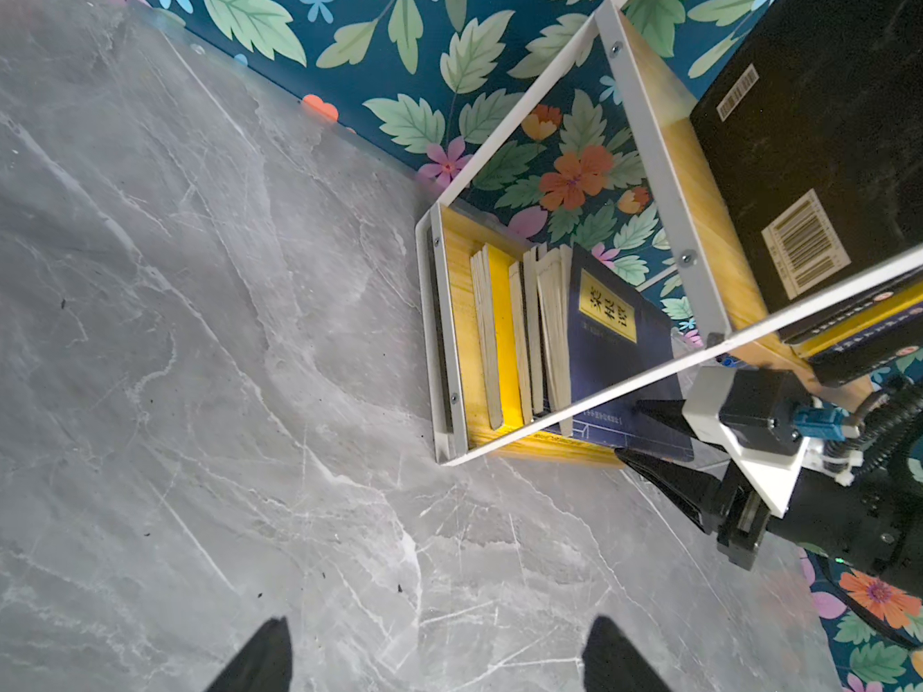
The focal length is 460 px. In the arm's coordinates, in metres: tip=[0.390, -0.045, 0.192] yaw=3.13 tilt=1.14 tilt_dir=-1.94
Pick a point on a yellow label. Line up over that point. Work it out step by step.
Yellow label: at (602, 311)
Going straight down, the gripper lands at: (206, 672)
Gap right in the picture ≈ 0.200 m
Gap up in the picture ≈ 0.219 m
Picture right, in the arm's axes = (cos(yaw), sin(yaw)) = (cos(3.13), sin(3.13)) = (-1.000, 0.012)
Picture up, in the arm's axes = (-sin(yaw), cos(yaw)) = (-0.012, -1.000)
Move = gap right * picture right + gap up * picture up = 0.200 * (-1.000, 0.012) + 0.219 * (-0.012, -1.000) = (-0.203, -0.217) m
Target = tip + move = (0.390, -0.045) + (-0.203, -0.217) = (0.187, -0.262) m
Length of the move = sqrt((-0.203)^2 + (-0.217)^2) = 0.297 m
Lined up to begin with (within 0.02 m)? 0.297 >= 0.02, so no
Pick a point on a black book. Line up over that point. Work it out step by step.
Black book: at (883, 104)
Going straight down, the gripper lands at: (206, 672)
Gap right in the picture ≈ 0.144 m
Gap up in the picture ≈ 0.181 m
Picture right, in the arm's axes = (cos(yaw), sin(yaw)) = (cos(3.13), sin(3.13)) = (-1.000, 0.012)
Picture up, in the arm's axes = (-sin(yaw), cos(yaw)) = (-0.012, -1.000)
Move = gap right * picture right + gap up * picture up = 0.144 * (-1.000, 0.012) + 0.181 * (-0.012, -1.000) = (-0.146, -0.179) m
Target = tip + move = (0.390, -0.045) + (-0.146, -0.179) = (0.244, -0.224) m
Length of the move = sqrt((-0.146)^2 + (-0.179)^2) = 0.231 m
Lined up to begin with (within 0.02 m)? 0.231 >= 0.02, so no
